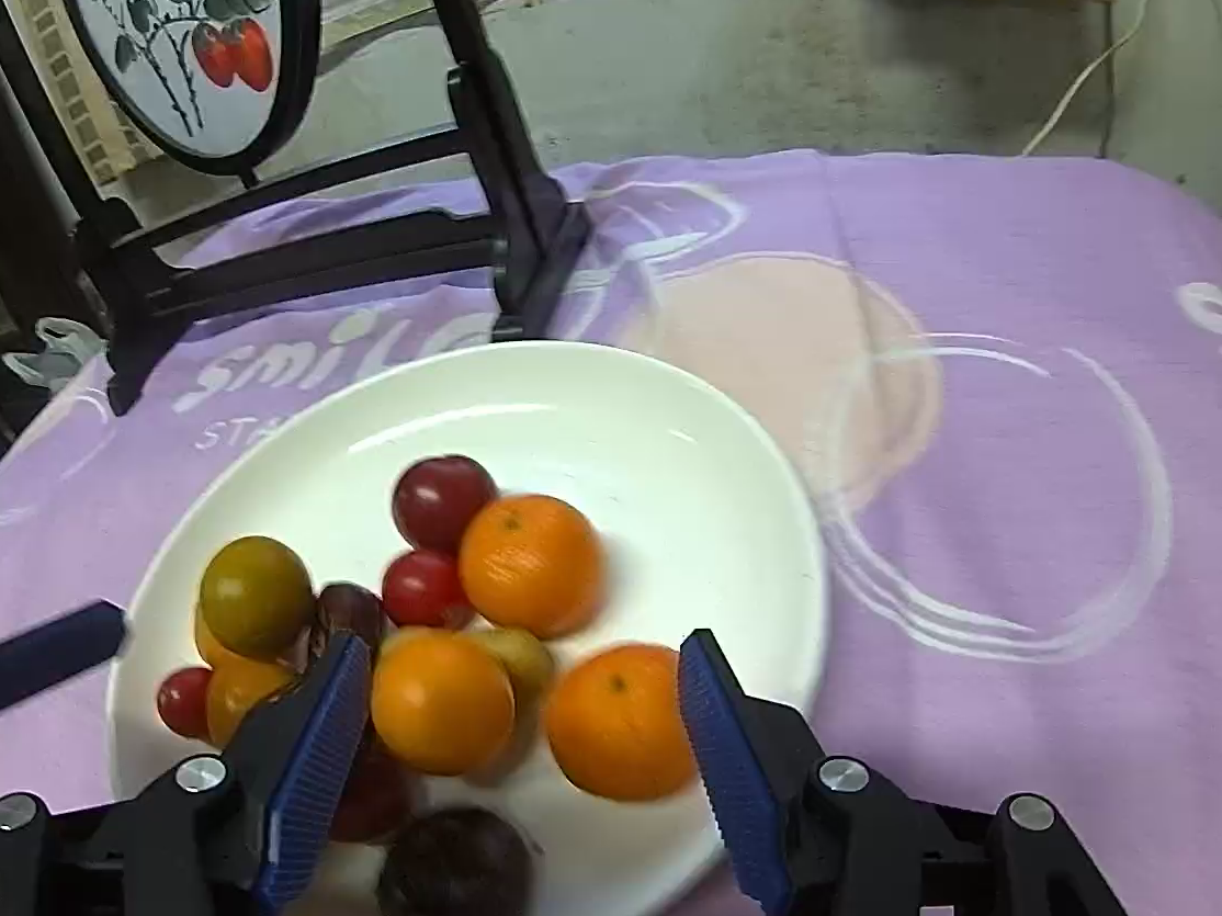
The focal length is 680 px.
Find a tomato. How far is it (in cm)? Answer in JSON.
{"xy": [440, 494], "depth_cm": 22.9}
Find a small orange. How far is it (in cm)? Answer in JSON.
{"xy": [440, 697], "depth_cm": 15.5}
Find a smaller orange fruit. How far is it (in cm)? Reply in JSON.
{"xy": [245, 682], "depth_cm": 19.1}
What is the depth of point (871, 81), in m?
0.706
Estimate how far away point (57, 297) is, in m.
1.257
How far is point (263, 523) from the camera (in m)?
0.285
